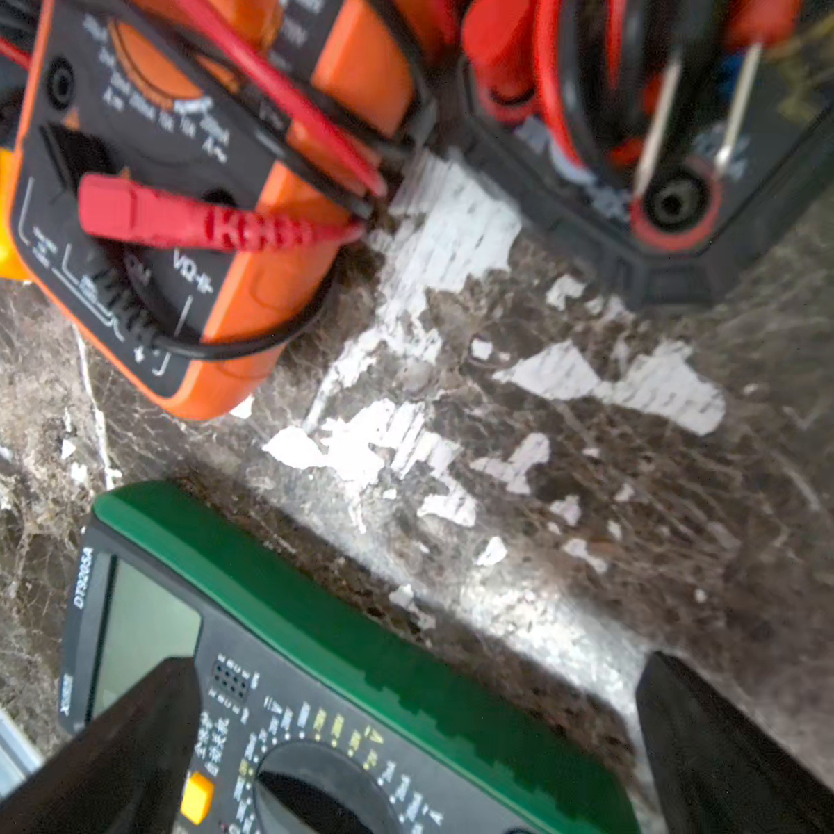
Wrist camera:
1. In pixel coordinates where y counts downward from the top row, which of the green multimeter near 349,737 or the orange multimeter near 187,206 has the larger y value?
The green multimeter
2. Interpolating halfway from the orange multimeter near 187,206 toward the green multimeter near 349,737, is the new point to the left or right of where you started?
Right
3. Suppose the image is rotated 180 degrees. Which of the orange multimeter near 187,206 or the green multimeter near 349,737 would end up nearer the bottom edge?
The orange multimeter
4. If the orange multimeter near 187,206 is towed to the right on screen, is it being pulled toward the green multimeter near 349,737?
Yes
